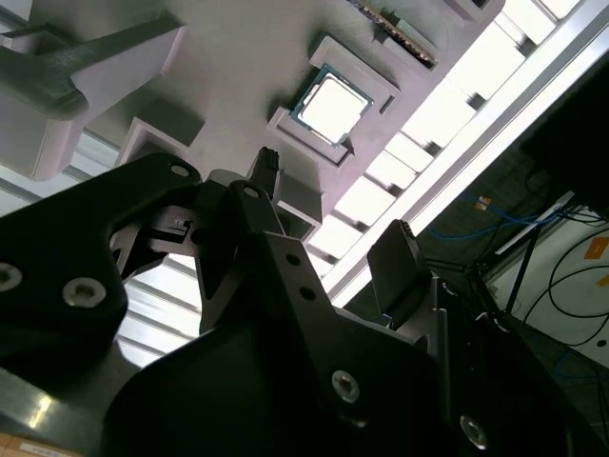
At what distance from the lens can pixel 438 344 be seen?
0.09 m

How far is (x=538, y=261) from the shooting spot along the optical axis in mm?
1244

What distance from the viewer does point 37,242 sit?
66mm

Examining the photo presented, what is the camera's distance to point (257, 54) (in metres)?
0.22

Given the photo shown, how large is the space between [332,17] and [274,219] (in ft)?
0.51

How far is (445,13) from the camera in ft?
0.68

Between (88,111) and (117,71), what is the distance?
0.04 metres

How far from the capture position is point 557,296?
1.34m

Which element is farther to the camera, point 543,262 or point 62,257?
point 543,262

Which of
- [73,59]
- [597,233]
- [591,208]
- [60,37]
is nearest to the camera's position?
[73,59]

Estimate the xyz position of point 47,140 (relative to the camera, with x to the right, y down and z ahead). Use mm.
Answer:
(-73, -24, 106)

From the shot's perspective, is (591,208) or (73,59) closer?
(73,59)

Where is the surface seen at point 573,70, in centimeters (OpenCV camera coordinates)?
(16.8, -9.7, 23.2)

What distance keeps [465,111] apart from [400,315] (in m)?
0.18

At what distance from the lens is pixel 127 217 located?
0.274ft

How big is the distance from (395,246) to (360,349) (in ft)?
0.25

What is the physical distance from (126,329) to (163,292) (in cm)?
6.7

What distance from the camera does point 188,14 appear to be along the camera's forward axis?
210 mm

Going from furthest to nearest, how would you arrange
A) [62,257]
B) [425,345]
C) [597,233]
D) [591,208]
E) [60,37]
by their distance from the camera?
[597,233]
[591,208]
[60,37]
[425,345]
[62,257]

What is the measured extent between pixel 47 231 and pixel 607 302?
1734 millimetres

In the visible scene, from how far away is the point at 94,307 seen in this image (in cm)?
6.1

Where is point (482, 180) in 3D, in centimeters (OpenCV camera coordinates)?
(58.3, -15.0, 121.8)

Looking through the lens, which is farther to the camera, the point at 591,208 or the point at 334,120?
the point at 591,208
